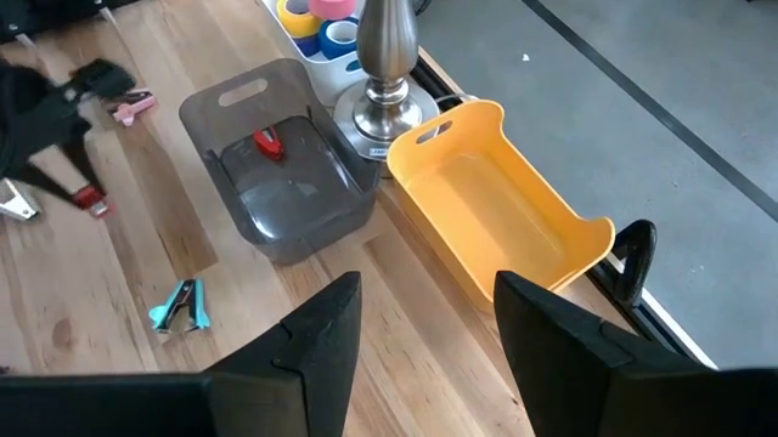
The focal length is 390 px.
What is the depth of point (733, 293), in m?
1.333
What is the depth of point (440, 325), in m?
0.392
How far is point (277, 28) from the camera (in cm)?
47.7
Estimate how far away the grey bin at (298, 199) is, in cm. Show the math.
Real size ~ 20.7 cm
Edge pixels: (244, 74), (332, 242)
Apparent size = sqrt((332 - 244)**2 + (242 - 74)**2) = 190 px
Depth = focal length * real size / apparent size = 390 * 20.7 / 190 = 42.5 cm
